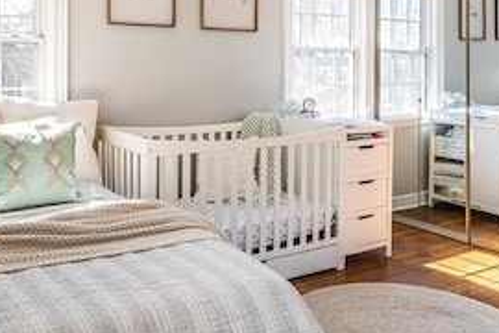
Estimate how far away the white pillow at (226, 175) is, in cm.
306.6
